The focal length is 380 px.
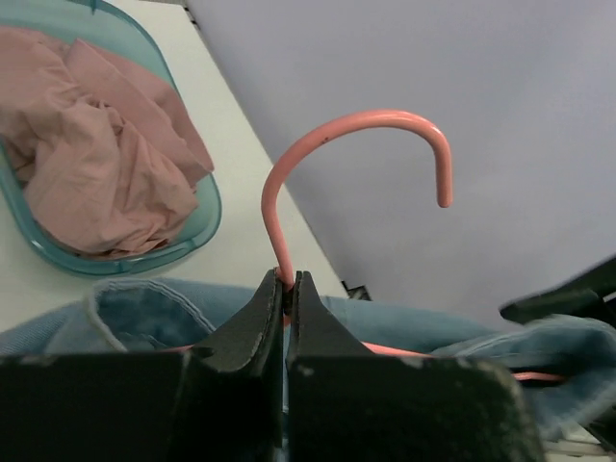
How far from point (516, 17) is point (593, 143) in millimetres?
218

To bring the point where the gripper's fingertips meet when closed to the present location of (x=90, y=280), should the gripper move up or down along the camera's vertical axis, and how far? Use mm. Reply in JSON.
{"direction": "down", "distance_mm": 39}

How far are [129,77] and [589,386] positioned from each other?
548 millimetres

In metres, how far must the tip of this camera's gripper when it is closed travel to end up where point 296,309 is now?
0.047

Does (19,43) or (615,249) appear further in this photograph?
(615,249)

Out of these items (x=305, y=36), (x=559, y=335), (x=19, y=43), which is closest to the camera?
(x=559, y=335)

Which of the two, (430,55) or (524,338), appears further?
(430,55)

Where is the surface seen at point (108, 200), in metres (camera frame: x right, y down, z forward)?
(-0.205, -0.036, 0.389)

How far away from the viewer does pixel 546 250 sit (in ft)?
2.121

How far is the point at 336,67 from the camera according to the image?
70.5 centimetres

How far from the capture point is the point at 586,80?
533 millimetres

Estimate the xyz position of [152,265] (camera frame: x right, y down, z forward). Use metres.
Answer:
(-0.184, 0.036, 0.453)

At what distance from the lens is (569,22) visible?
51.9 cm

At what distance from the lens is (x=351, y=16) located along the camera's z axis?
25.85 inches

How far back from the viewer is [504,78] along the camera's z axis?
0.580m

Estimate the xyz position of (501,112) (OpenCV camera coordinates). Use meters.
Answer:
(0.313, -0.197, 0.600)

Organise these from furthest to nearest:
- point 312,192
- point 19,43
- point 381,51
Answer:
point 312,192 → point 381,51 → point 19,43

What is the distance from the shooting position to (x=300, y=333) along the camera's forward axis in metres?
0.086

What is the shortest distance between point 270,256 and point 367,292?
0.928 ft

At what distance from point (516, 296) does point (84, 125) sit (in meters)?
0.731

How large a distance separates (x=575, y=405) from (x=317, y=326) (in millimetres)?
210

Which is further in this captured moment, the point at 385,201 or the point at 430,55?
the point at 385,201

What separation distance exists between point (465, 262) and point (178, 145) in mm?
561

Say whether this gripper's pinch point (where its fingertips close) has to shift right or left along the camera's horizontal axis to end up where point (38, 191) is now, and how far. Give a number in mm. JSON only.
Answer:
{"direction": "left", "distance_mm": 256}

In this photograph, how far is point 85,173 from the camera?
1.193 ft

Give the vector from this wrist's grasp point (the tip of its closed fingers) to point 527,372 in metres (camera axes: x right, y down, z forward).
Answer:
(0.144, 0.068, 0.085)

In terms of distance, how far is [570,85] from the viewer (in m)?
0.543
